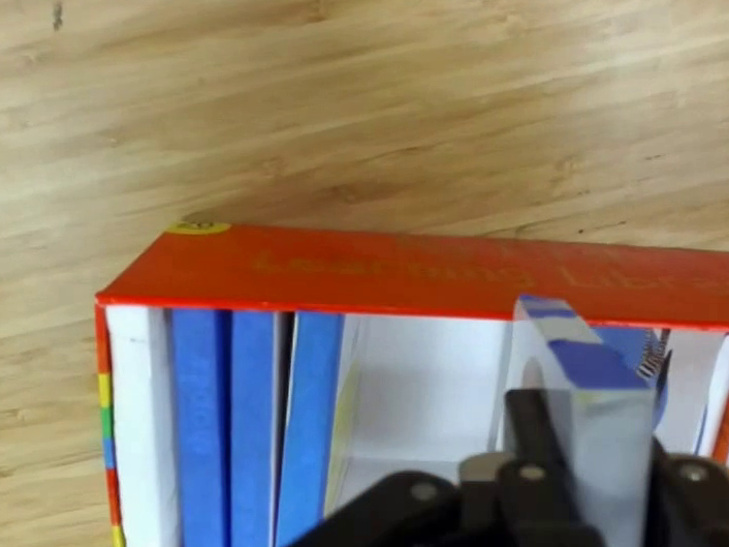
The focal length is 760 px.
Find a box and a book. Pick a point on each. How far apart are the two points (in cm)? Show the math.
Box: pixel (448, 281), depth: about 24.2 cm
Book: pixel (200, 326), depth: about 21.6 cm
Offset across the image: about 7.3 cm
Depth offset = 24.2 - 21.6 = 2.6 cm
Straight-line distance = sqrt(offset across the image^2 + depth offset^2) = sqrt(7.3^2 + 2.6^2) = 7.7 cm
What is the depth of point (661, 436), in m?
0.264
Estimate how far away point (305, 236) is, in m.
0.286
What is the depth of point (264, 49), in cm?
27.4
